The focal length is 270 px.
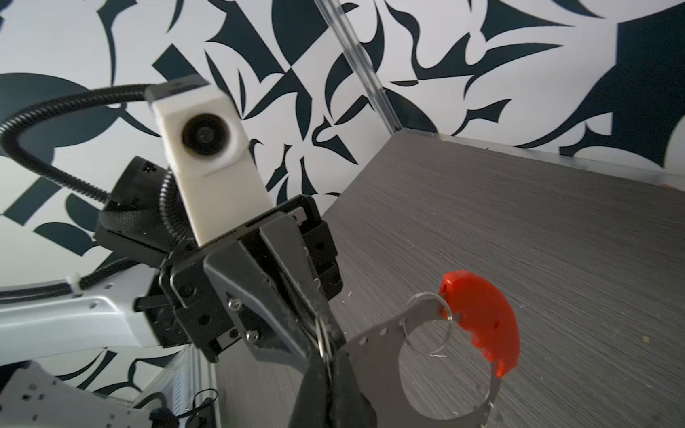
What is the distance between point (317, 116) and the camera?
0.695 meters

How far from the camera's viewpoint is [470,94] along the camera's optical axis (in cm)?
51.9

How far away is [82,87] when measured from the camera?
0.467 metres

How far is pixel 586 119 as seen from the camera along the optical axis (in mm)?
396

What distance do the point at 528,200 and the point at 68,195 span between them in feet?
2.696

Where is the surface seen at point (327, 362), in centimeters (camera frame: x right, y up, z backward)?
(-0.5, -4.7, -9.3)

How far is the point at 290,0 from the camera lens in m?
0.579

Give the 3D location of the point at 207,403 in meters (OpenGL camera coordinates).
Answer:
(-0.273, -0.357, -0.542)

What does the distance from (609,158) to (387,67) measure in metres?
0.445

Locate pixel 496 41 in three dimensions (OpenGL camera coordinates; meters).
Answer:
(0.230, 0.243, -0.412)

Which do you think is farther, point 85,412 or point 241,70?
point 241,70

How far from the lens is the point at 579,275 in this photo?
339mm

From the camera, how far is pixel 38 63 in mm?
431

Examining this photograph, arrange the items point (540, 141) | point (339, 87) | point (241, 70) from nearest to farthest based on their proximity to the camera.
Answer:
point (540, 141) → point (241, 70) → point (339, 87)

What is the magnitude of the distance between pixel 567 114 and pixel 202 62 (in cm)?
65.3

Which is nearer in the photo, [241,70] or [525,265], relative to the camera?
[525,265]

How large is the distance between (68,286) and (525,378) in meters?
0.473

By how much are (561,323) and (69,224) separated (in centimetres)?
82.7

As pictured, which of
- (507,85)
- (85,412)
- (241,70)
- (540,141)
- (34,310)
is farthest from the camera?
(241,70)

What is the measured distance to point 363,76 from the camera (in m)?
0.701

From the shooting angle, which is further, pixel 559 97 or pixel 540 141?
pixel 540 141

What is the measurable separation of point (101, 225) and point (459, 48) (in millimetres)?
538

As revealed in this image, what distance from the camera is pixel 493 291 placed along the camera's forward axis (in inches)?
5.32
